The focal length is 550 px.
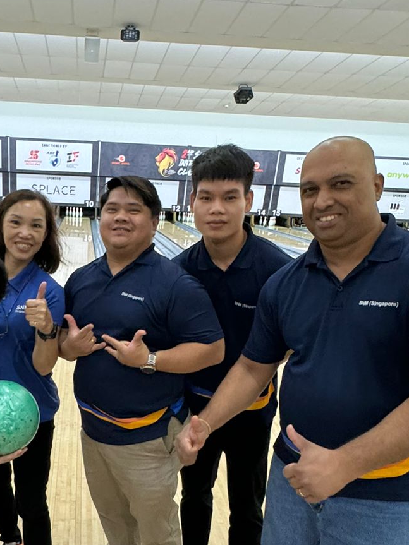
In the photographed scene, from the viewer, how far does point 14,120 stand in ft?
44.9

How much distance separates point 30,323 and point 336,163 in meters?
0.79

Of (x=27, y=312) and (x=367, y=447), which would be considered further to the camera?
(x=27, y=312)

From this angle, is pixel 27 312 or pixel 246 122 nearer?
pixel 27 312

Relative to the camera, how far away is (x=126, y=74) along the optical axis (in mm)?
8804

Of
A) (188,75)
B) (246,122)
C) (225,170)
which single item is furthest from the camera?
(246,122)

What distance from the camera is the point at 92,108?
1300 centimetres

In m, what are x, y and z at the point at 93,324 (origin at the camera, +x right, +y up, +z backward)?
(-0.30, -0.14, -1.42)

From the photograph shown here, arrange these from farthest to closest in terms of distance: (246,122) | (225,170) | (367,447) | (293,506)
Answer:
(246,122)
(225,170)
(293,506)
(367,447)

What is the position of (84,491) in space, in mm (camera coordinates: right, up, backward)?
(-526, -963, -2251)

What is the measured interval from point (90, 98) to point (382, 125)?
689 cm

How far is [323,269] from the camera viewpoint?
3.93 feet

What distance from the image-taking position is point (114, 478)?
1.48m

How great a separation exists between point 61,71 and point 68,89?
176 centimetres

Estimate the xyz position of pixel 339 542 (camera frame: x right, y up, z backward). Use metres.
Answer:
(0.27, -0.56, -1.14)

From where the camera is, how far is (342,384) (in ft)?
3.67

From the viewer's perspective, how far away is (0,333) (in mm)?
1493

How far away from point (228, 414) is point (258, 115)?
12.3 meters

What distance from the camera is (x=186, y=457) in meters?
1.37

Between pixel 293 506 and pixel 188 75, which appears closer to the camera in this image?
pixel 293 506

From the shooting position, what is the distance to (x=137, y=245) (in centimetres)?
144

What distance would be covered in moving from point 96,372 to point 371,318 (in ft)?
2.24

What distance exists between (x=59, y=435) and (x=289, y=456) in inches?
70.5
